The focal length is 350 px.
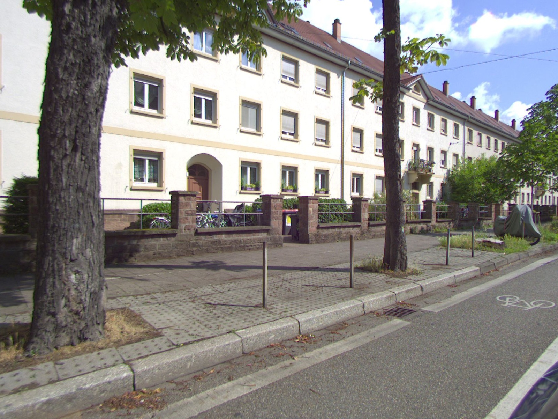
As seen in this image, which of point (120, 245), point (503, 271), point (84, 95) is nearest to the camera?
point (84, 95)

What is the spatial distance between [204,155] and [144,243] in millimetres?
8545

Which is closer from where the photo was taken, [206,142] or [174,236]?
[174,236]

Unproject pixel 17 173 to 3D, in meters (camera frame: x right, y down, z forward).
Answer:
(-8.66, -1.16, 11.31)

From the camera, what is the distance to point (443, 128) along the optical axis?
3204 centimetres

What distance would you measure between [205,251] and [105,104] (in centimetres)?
595

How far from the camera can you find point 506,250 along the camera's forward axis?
10.7 meters

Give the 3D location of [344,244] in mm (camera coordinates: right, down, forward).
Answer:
(2187, 1124, 11581)

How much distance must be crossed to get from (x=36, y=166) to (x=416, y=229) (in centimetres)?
1573

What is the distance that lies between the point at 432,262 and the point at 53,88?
8649mm

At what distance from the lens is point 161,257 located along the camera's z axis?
831 centimetres

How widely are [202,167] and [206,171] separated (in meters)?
0.60

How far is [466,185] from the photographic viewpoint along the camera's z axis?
3134 cm

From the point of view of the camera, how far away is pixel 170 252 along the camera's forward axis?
849 cm

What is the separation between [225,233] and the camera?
376 inches

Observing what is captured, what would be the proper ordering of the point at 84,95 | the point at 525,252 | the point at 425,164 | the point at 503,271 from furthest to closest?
the point at 425,164
the point at 525,252
the point at 503,271
the point at 84,95

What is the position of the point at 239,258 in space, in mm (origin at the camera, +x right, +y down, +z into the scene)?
(-961, 1152, 8449)

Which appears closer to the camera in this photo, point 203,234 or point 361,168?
point 203,234

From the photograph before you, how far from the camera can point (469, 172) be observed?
1216 inches

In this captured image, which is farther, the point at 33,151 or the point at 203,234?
the point at 33,151

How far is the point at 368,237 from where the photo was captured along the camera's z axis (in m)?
13.9

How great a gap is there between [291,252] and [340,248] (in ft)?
6.54

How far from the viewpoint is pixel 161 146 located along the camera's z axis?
47.6 feet
